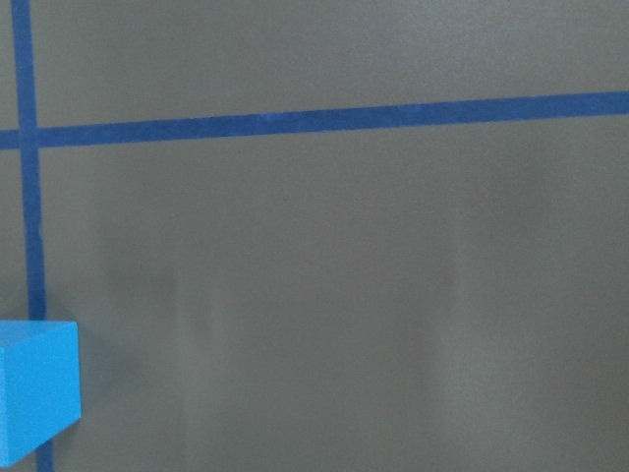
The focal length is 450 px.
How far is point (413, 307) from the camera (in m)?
0.21
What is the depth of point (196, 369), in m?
0.23
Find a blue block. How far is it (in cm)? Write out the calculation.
Pixel: (40, 388)
Edge pixels: (40, 322), (40, 444)
Size in the image = 444 − 322 = 122 px
Real size ≈ 5.6 cm
Depth = focal length × real size / size in the image = 450 × 5.6 / 122 = 20.7 cm
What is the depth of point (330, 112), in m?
0.21
